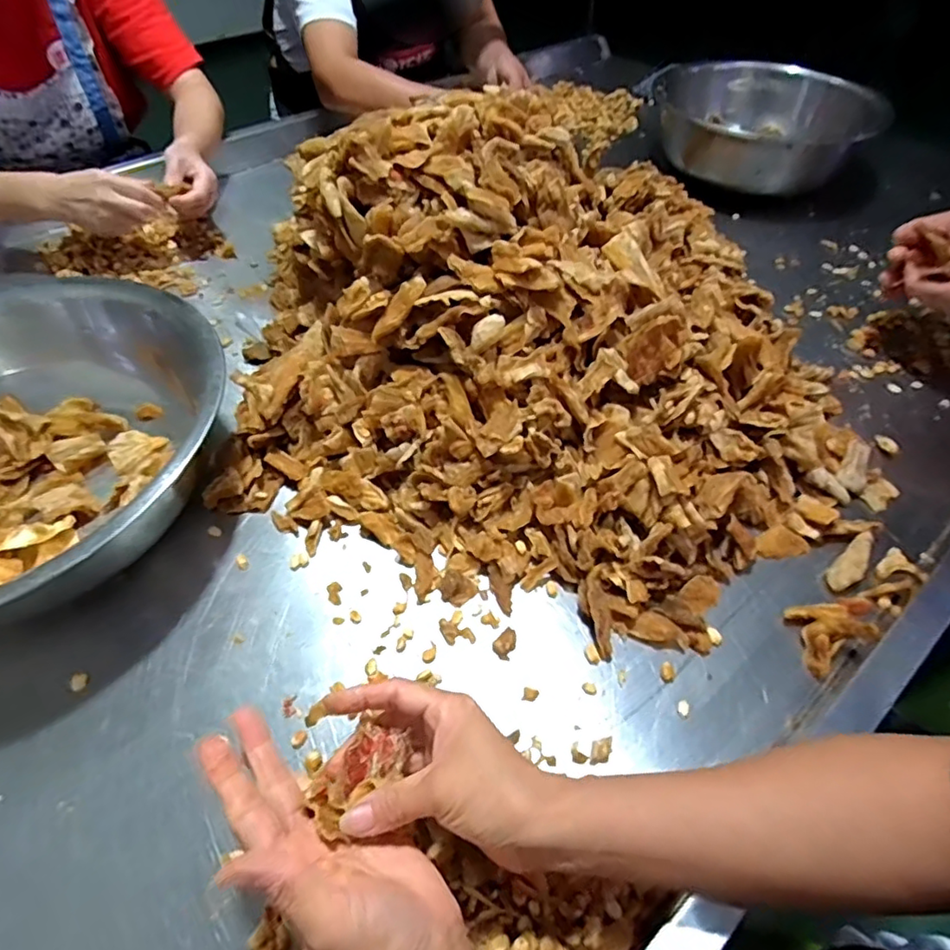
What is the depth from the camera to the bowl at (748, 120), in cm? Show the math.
Opposite edges: (634, 87), (891, 122)
Real size across the line of sight ≈ 37.4 cm
Size in pixels = √((891 - 634)² + (122 - 87)²) = 259 px
Focal length ≈ 570 px
Depth = focal length · real size / size in pixels = 570 · 37.4 / 259 = 82.3 cm
